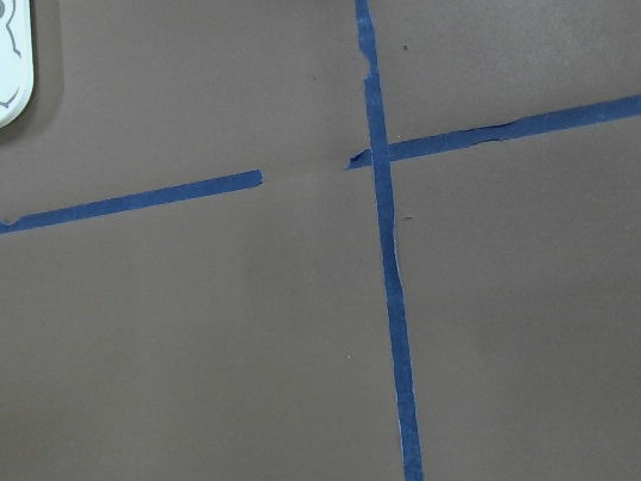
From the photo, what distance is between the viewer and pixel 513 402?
270 millimetres

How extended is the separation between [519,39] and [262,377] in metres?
0.23

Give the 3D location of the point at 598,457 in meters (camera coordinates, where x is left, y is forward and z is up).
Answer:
(-0.132, 0.254, -0.103)

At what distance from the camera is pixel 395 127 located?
0.30 m

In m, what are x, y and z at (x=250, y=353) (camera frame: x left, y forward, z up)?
(0.041, 0.321, -0.066)

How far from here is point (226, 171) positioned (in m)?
0.34

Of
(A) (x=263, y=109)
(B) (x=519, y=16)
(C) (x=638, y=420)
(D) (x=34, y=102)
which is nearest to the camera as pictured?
(C) (x=638, y=420)

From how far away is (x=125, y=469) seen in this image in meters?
0.34

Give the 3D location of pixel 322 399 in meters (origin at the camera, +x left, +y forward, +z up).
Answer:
(-0.001, 0.303, -0.087)

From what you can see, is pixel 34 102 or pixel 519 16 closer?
pixel 519 16

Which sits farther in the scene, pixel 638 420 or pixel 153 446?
pixel 153 446

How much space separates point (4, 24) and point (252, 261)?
0.27 m

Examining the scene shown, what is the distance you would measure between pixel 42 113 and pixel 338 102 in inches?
8.53

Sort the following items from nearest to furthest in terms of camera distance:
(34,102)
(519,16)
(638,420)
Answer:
(638,420) < (519,16) < (34,102)

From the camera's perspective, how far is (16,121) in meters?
0.40

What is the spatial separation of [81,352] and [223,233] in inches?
4.94

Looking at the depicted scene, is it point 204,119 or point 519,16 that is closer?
point 519,16

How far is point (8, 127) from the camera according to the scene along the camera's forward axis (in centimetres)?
40.1

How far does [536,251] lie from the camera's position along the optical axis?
273 millimetres

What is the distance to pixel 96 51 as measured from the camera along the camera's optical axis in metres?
0.38

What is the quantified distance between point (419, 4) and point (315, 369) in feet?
0.69

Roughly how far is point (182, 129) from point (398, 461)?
0.769 feet

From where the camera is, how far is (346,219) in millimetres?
309
